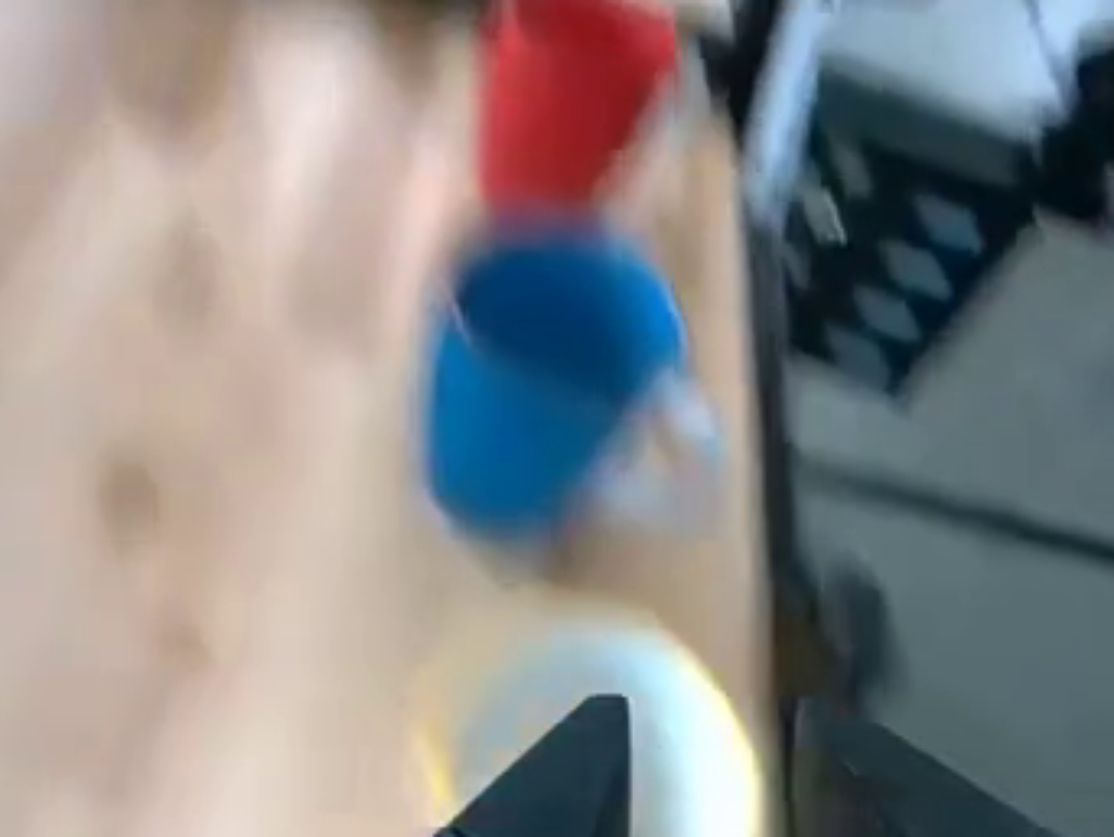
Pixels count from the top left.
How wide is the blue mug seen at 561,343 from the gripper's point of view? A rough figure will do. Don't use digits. Nine centimetres.
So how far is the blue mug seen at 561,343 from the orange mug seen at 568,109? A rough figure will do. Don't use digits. Thirteen centimetres.
